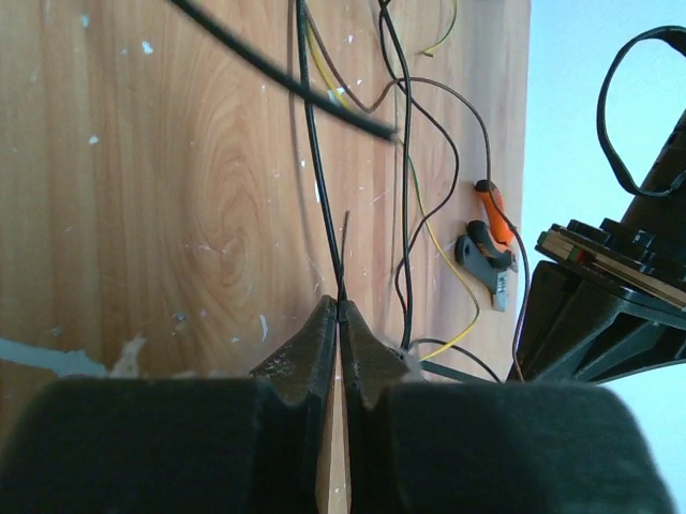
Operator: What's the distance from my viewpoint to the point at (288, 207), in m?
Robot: 0.150m.
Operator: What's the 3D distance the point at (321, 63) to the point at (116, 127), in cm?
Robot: 9.1cm.
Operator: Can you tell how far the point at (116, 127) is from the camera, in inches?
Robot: 3.8in.
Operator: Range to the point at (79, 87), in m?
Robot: 0.088m.
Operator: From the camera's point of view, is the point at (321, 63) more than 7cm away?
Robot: Yes.
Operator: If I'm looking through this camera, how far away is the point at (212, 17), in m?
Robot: 0.117m.
